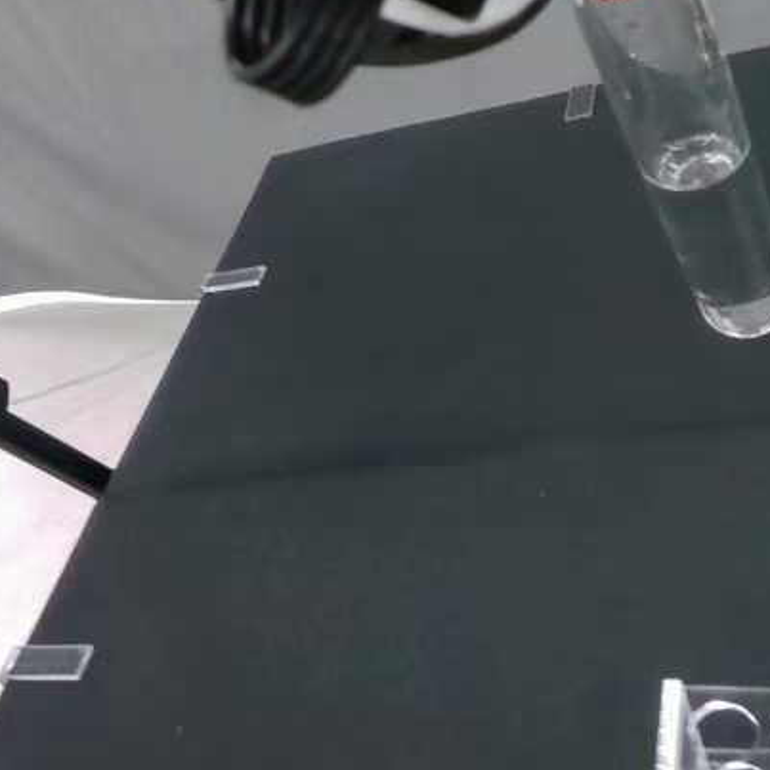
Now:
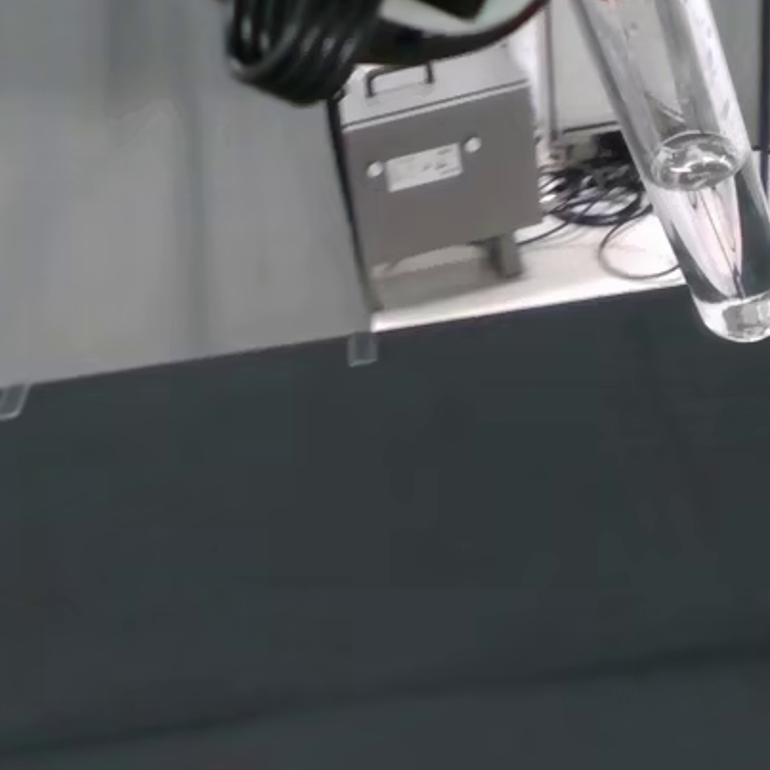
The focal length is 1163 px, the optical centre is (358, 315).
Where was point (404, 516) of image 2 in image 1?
out of view
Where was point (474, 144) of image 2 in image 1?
out of view
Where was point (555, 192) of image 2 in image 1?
out of view
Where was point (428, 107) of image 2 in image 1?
out of view
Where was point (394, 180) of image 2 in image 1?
out of view
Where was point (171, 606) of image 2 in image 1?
out of view
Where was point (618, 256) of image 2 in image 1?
out of view
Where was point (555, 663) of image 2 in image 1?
out of view
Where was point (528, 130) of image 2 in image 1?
out of view
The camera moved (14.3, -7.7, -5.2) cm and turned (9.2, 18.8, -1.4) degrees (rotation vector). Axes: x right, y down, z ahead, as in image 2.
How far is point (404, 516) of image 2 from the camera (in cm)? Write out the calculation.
Match in image 1: out of view, so can't triangulate
Depth by eye: about 68.8 cm
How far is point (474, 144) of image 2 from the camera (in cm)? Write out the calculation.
Match in image 1: out of view, so can't triangulate
Depth by eye: about 212.4 cm
